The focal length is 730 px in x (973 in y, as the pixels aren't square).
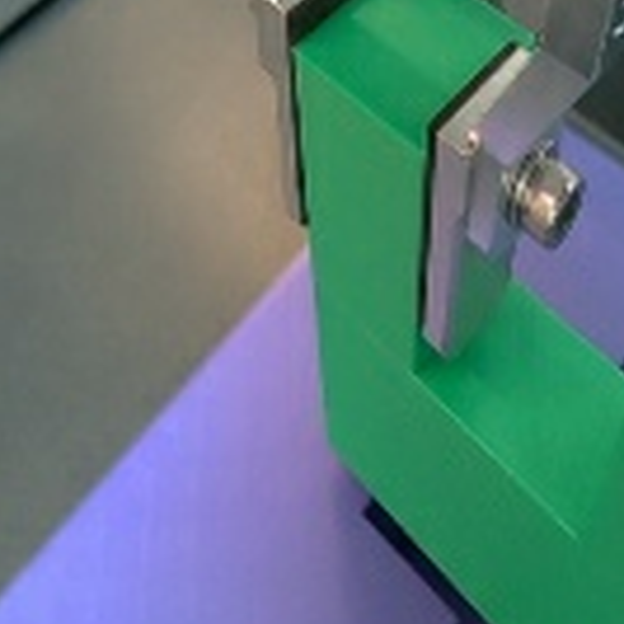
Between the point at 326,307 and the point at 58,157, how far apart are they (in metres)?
0.234

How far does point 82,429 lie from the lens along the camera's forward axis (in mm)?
288

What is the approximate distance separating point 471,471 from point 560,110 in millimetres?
65

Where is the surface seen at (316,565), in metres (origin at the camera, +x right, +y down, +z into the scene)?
(0.001, 0.052, 0.198)

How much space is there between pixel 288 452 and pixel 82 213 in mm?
171

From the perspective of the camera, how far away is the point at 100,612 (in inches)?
7.79

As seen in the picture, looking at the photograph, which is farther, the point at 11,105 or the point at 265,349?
the point at 11,105

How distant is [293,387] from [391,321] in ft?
0.267

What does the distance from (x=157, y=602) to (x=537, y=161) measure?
0.139 metres

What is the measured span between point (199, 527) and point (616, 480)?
12.5 centimetres

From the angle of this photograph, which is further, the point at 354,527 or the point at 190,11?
the point at 190,11

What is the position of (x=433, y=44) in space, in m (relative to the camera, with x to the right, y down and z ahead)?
(0.021, -0.035, 0.129)

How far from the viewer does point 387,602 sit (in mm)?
191

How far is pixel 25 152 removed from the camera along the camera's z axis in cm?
36.1

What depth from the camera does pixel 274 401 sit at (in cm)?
22.3

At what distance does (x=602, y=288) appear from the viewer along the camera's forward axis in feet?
0.750

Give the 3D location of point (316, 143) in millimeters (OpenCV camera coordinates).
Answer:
(1, -23, 138)

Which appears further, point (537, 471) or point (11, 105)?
point (11, 105)

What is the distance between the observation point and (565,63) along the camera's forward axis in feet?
0.358

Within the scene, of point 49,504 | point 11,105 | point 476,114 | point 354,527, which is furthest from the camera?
point 11,105

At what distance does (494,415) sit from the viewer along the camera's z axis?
14.8 cm

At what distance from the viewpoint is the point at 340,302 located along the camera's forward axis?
0.527ft

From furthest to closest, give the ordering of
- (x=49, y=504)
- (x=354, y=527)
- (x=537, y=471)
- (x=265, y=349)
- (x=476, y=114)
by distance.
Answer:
(x=49, y=504), (x=265, y=349), (x=354, y=527), (x=537, y=471), (x=476, y=114)
